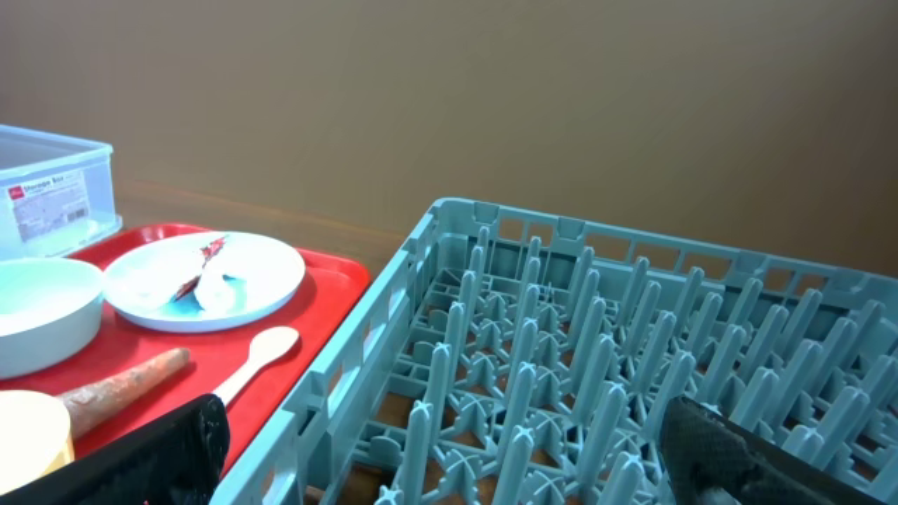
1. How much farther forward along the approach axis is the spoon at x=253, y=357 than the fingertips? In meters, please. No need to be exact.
about 0.23 meters
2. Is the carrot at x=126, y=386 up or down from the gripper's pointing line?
down
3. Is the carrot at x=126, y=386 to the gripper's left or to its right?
left
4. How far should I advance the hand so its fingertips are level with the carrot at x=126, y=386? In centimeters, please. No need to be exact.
about 17 centimeters
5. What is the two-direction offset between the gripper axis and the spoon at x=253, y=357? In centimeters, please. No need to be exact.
16 centimeters to the left; 16 centimeters down
